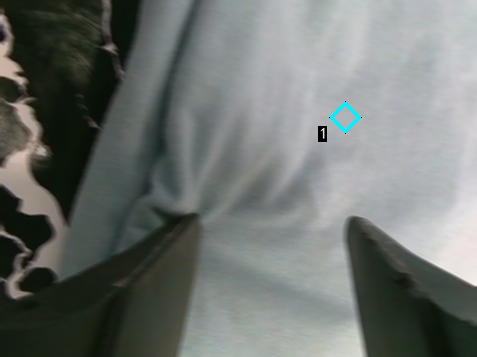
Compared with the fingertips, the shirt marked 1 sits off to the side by 1.1 inches to the right.
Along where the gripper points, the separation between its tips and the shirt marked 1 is 1.8 inches.
